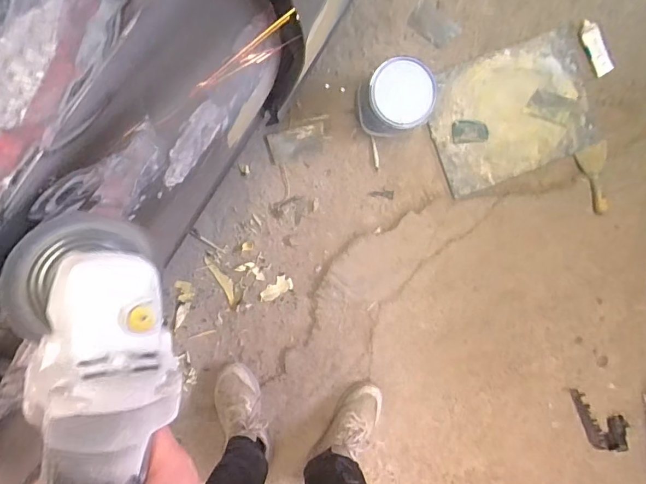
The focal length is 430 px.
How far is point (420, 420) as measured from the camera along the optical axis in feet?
3.894

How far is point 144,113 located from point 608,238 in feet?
4.142

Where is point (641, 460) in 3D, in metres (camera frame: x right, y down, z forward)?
(0.884, 0.608, 1.204)

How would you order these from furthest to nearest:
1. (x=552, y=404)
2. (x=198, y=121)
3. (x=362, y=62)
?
(x=552, y=404), (x=362, y=62), (x=198, y=121)

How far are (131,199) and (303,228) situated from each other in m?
0.792

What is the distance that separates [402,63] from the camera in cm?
93.9

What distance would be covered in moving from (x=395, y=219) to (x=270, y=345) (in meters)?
0.469

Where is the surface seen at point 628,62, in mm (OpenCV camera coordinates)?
(818, -481, 1162)

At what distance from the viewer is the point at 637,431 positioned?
1.193m

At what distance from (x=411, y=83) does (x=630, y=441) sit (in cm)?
114.6

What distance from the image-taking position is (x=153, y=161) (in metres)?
0.342

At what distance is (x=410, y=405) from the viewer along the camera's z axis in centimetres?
118.3

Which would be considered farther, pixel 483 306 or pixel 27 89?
pixel 483 306

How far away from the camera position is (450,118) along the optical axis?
1.131 m

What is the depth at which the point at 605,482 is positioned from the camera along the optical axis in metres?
1.231

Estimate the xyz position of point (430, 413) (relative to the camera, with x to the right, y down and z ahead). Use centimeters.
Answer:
(29.4, 46.9, 118.8)

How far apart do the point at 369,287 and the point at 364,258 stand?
78mm

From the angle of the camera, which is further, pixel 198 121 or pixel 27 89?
pixel 198 121

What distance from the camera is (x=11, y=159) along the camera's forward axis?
207 millimetres

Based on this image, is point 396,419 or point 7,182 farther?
point 396,419

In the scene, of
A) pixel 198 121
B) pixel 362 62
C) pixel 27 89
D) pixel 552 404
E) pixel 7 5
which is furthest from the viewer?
pixel 552 404

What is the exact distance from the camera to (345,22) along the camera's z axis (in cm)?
108.2

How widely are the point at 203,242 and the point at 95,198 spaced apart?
81.4cm
